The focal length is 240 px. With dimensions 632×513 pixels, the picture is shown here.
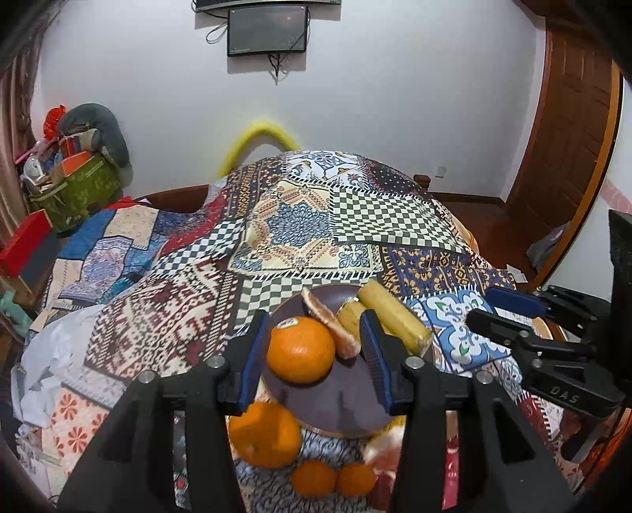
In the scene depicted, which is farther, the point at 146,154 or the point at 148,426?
the point at 146,154

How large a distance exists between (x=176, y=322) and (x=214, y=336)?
0.172ft

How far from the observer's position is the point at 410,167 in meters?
1.53

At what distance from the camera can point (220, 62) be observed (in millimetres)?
894

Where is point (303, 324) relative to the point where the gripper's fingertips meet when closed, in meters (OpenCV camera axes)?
(-0.012, 0.031, 0.090)

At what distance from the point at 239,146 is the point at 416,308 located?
1288 mm

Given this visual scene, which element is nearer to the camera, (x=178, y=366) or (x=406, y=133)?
(x=178, y=366)

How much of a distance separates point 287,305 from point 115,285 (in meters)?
0.57

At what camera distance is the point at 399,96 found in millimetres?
1165

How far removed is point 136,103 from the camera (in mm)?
889

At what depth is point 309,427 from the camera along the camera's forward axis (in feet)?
0.57

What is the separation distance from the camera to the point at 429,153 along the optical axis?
1468mm

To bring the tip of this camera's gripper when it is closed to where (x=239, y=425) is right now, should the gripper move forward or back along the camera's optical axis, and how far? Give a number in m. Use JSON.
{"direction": "forward", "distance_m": 0.019}

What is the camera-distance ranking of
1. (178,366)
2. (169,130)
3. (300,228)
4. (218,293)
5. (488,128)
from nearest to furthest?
(178,366) → (218,293) → (300,228) → (169,130) → (488,128)

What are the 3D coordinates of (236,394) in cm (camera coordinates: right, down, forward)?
(-2.6, 4.5, 6.6)

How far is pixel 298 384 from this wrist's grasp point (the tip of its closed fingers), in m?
0.13

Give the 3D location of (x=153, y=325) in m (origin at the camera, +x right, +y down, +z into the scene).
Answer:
(-0.208, 0.091, 0.249)

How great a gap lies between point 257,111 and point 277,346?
130.2cm

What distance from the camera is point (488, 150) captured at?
1.47 m

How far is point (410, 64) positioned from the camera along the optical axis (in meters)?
1.01

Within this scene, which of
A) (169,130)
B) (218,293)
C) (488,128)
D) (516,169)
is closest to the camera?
(218,293)

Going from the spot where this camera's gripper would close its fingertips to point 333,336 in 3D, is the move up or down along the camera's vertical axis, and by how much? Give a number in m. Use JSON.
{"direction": "down", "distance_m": 0.045}

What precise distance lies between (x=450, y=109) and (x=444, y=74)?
255 mm

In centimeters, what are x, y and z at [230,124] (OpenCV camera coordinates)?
(-48.0, -72.3, 115.7)

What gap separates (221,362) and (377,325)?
0.07 metres

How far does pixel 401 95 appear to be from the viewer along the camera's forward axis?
116.4cm

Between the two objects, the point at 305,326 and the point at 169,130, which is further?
the point at 169,130
